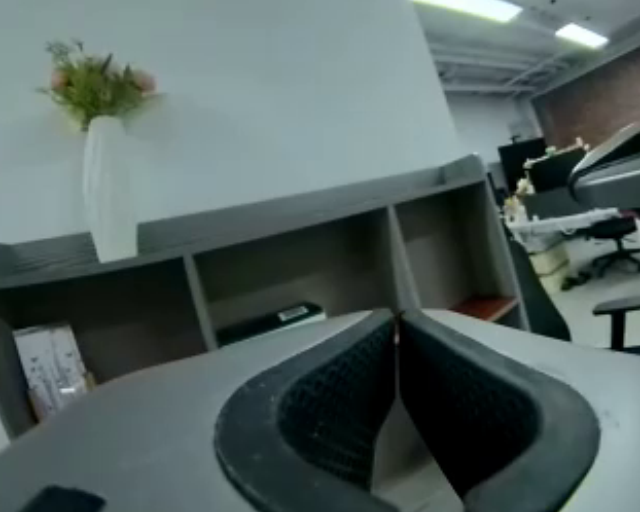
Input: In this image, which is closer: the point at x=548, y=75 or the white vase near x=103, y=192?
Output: The white vase near x=103, y=192
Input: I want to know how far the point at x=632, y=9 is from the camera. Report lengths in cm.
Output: 181.8 centimeters
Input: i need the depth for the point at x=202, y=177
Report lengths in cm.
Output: 53.9 centimeters
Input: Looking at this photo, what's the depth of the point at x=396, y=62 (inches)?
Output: 26.1 inches
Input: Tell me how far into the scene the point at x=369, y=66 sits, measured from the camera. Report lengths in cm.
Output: 64.0 centimeters
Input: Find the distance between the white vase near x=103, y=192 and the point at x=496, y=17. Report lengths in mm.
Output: 2624 millimeters
